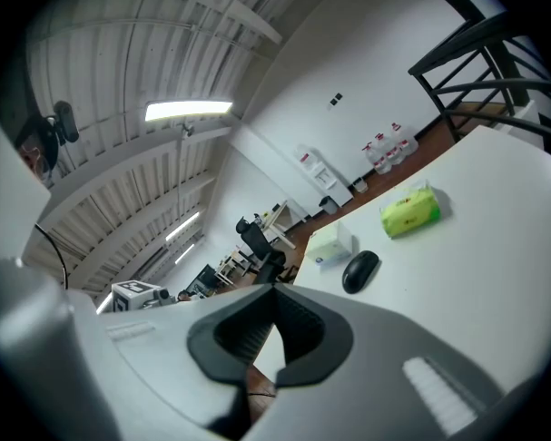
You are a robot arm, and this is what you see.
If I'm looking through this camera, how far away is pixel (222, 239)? It's roughly 5.06 m from the lens.
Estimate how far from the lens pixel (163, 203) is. Roughly 2.67 m.
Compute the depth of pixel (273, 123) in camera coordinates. 2.31 m, roughly.
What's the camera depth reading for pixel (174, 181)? I'd estimate 2.80 m.
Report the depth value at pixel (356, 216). The camera is 0.48 m from pixel (356, 216).
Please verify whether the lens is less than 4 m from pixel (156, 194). yes
